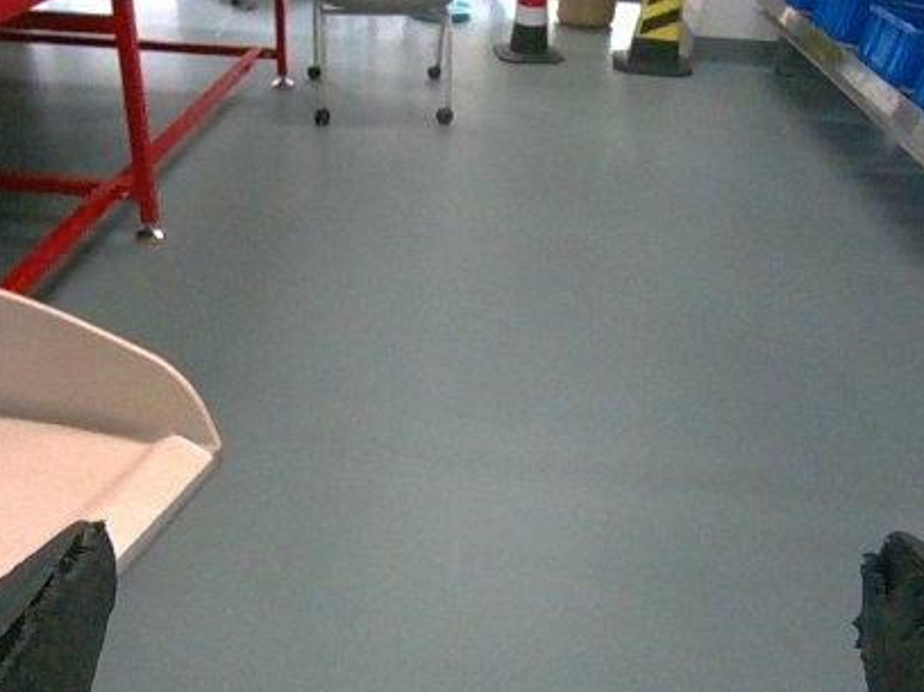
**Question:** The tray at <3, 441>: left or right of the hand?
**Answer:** left

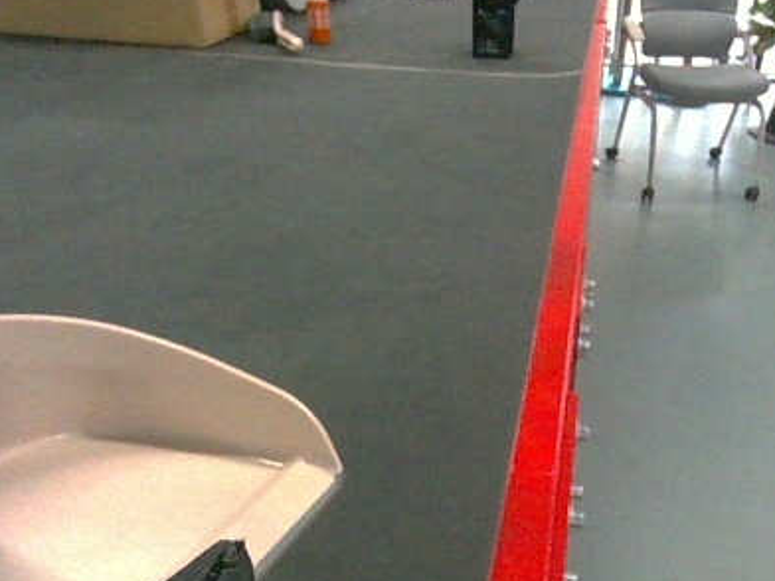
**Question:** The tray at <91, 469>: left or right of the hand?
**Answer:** left

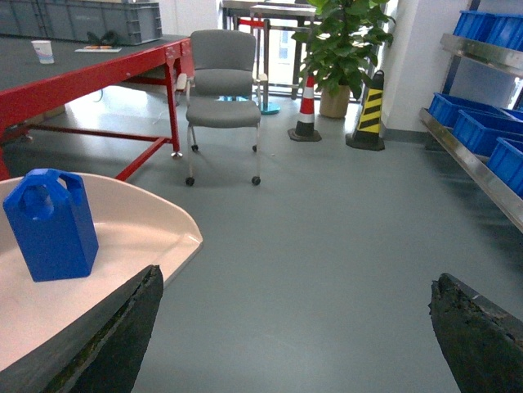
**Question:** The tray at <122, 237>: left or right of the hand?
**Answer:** left

